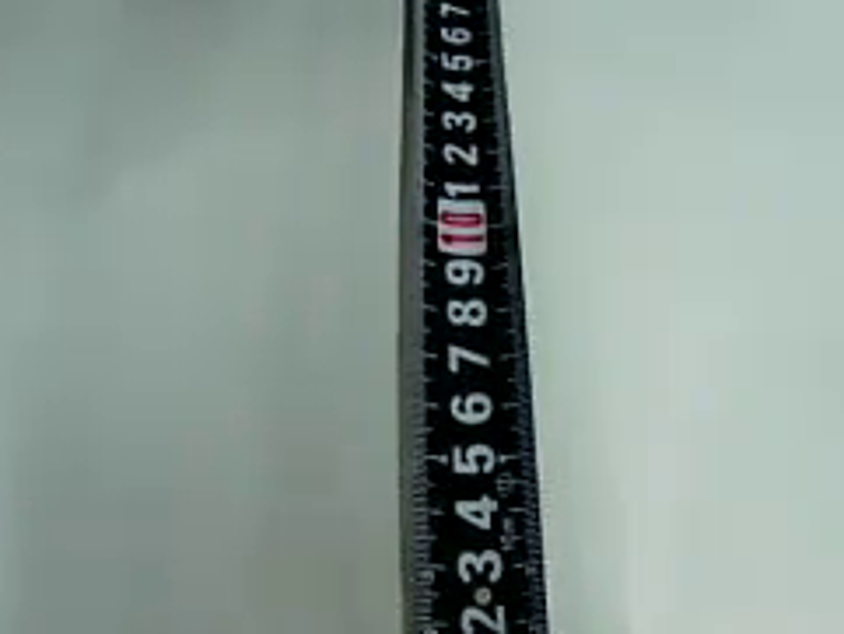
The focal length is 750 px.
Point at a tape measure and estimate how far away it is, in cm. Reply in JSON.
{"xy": [471, 436], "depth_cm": 13.6}
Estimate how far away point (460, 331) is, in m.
0.145
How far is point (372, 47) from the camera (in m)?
0.193
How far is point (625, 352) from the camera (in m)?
0.160
